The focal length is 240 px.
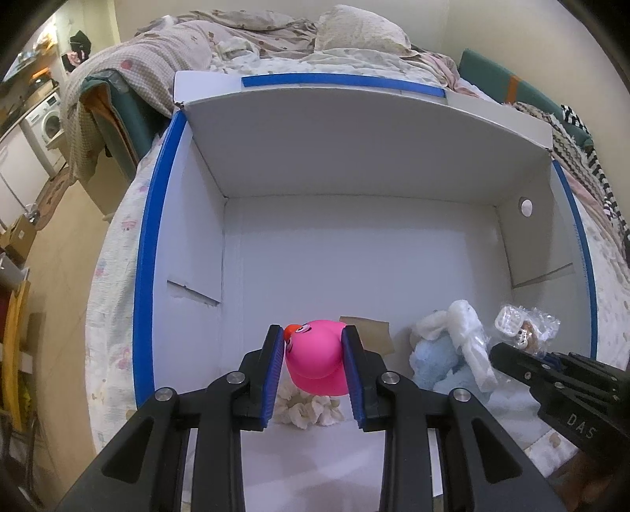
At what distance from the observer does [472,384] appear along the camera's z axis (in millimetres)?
124

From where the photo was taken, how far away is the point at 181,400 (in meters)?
0.07

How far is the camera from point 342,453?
0.16m

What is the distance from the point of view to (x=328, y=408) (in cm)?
17.0

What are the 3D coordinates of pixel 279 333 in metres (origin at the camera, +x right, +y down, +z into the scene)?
(-0.016, 0.031, 0.112)

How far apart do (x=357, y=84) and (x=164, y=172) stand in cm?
33.1

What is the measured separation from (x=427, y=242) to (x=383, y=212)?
5.4 cm

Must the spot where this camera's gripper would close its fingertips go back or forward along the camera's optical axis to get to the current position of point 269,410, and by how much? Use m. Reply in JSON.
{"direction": "back", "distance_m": 0.058}

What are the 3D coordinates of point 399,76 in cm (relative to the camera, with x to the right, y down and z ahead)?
(29.2, -64.7, 59.0)

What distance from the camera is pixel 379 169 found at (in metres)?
0.20

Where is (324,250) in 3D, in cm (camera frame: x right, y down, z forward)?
(1.1, -1.6, 21.9)

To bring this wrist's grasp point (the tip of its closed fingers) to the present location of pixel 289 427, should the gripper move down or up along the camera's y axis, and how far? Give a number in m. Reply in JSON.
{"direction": "down", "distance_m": 0.097}

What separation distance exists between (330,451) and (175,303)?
168mm

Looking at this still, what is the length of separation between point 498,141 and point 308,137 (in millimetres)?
163

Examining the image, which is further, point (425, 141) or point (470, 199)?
point (470, 199)

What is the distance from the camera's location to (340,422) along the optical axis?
175mm

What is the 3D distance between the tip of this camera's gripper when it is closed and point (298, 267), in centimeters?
9.2

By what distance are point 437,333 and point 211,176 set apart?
222 mm

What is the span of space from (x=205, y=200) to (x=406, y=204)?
19.4 cm

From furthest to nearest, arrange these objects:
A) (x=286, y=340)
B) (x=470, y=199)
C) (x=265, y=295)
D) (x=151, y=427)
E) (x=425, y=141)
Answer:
(x=470, y=199)
(x=265, y=295)
(x=425, y=141)
(x=286, y=340)
(x=151, y=427)

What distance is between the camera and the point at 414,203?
0.777 ft

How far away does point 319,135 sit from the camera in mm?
157

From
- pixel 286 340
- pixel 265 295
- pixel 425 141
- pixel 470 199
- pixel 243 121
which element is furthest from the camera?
pixel 470 199

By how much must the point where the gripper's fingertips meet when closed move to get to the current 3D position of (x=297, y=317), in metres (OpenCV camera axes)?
(-0.013, 0.007, 0.072)

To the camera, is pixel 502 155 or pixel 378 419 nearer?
pixel 378 419

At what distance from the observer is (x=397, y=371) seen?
0.19 meters

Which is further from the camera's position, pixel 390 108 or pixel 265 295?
pixel 265 295
